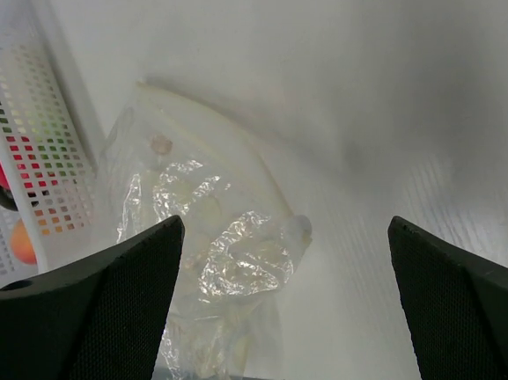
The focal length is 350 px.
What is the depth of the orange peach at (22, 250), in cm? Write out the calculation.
Real span ≈ 5.1 cm
Endpoints: (14, 228), (28, 264)
Span in pixels = √((28 - 14)² + (264 - 228)²) = 39 px
Depth = focal length · real span / span in pixels = 350 · 5.1 / 39 = 45.8 cm
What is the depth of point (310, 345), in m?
0.30
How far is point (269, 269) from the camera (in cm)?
30.6
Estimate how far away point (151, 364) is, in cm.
11.9
